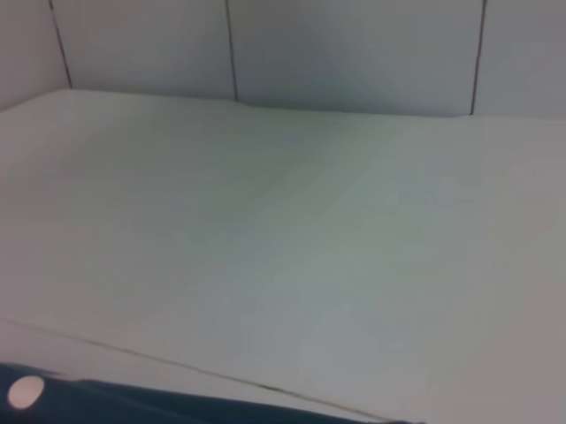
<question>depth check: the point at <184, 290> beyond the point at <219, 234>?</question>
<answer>nope</answer>
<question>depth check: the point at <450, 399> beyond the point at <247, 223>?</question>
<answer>nope</answer>
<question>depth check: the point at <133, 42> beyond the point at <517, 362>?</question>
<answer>yep</answer>
